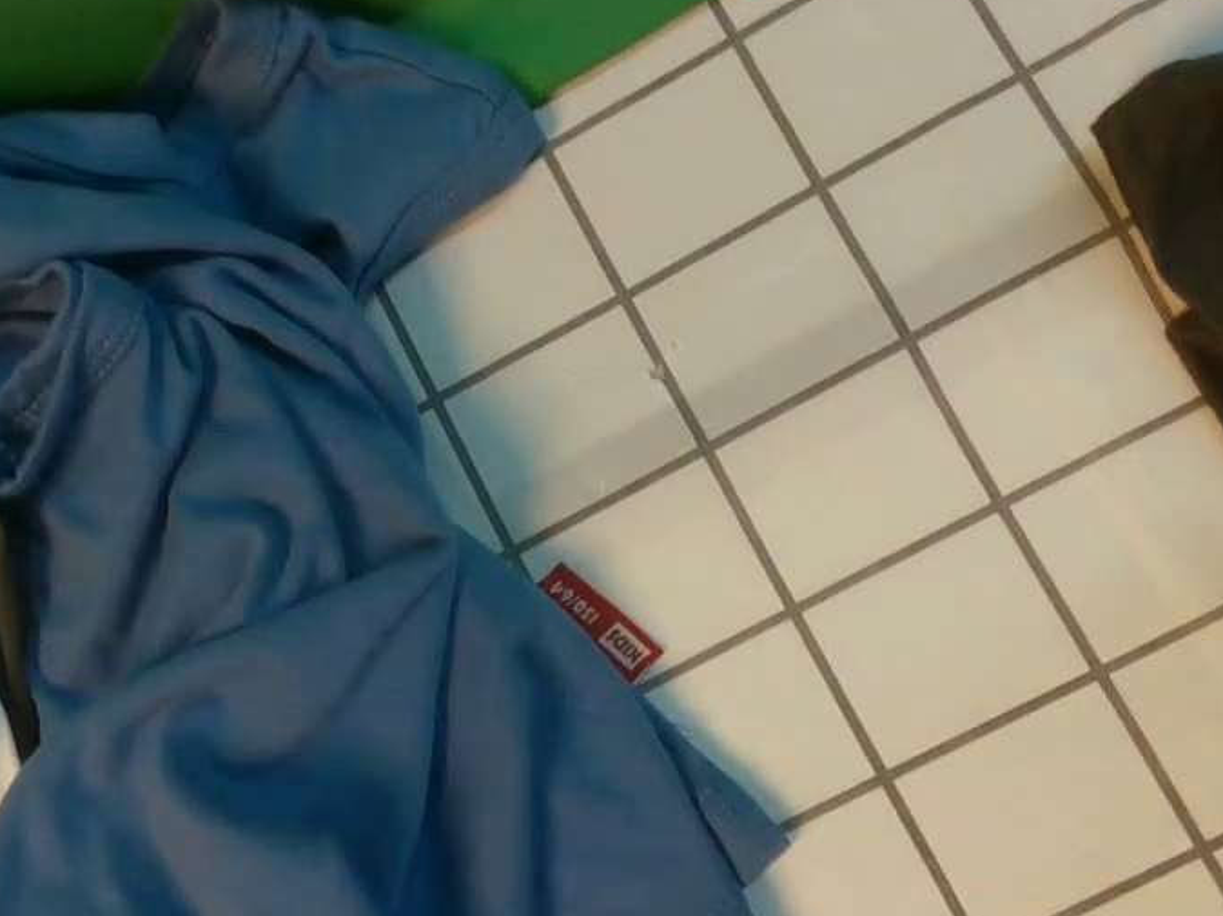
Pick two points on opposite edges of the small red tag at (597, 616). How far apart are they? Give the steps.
Physical size ≈ 3.1 cm
Opposite edges: (551, 570), (649, 668)
Size in the image = √((649 - 551)² + (668 - 570)²) = 139 px
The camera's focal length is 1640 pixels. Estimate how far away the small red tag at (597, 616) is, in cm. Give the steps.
Depth = focal length · physical size / size in the image = 1640 · 3.1 / 139 = 36.6 cm
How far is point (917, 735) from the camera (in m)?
0.336
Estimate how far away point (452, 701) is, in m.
0.336
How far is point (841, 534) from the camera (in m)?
0.345
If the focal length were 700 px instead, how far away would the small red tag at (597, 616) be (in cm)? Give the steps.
Depth = focal length · physical size / size in the image = 700 · 3.1 / 139 = 15.6 cm
